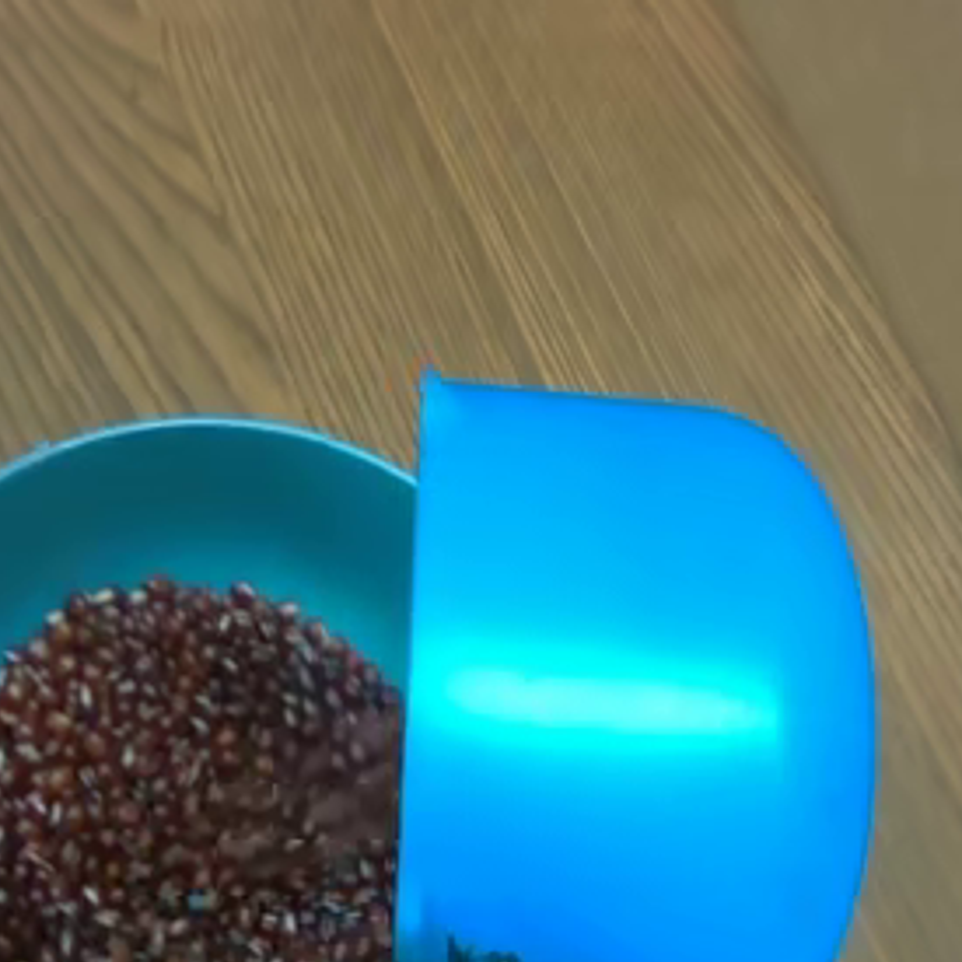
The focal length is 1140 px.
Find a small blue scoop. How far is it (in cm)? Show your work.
Pixel: (638, 781)
Edges: (409, 725), (871, 745)
Span in the image = √((871 − 409)² + (745 − 725)²) = 462 px
Real span ≈ 4.2 cm
Depth = focal length × real span ÷ span in the image = 1140 × 4.2 ÷ 462 = 10.4 cm
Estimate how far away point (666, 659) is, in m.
0.098
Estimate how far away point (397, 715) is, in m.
0.300
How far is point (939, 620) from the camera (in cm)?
42.7
